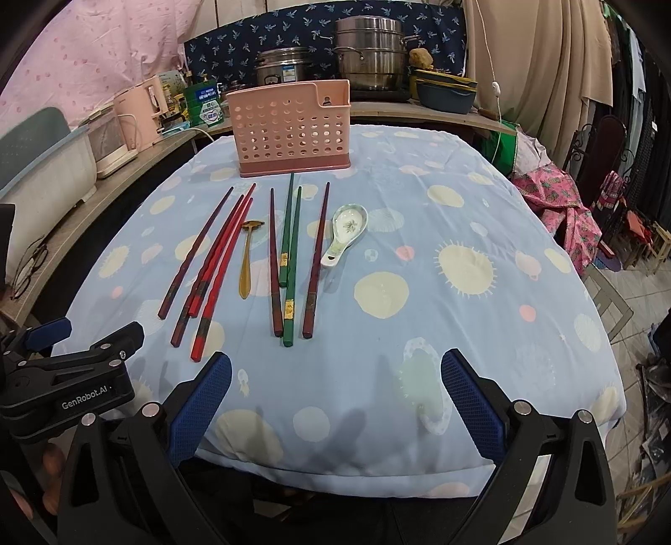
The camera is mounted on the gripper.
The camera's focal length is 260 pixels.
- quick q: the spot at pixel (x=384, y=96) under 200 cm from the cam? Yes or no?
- yes
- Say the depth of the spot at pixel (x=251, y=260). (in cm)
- Its depth is about 25 cm.
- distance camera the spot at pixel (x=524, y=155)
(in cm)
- Somewhere near 72 cm.
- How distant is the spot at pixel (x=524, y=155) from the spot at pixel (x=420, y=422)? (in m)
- Roughly 1.05 m in a straight line.
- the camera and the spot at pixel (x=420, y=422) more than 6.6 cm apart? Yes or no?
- yes
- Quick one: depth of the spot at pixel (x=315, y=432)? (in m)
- That's 0.14 m.
